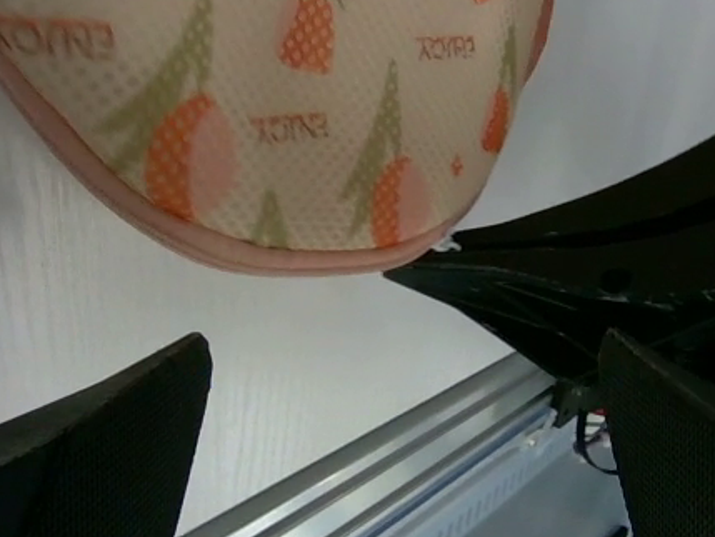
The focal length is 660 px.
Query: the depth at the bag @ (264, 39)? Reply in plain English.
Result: 153 mm from the camera.
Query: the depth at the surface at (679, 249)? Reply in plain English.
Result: 170 mm from the camera.
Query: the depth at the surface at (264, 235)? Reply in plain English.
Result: 165 mm from the camera.
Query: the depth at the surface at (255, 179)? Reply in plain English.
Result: 161 mm from the camera.
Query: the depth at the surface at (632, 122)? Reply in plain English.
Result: 421 mm from the camera.
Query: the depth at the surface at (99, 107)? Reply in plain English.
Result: 133 mm from the camera.
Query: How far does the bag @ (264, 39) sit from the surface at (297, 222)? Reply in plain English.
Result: Roughly 46 mm.
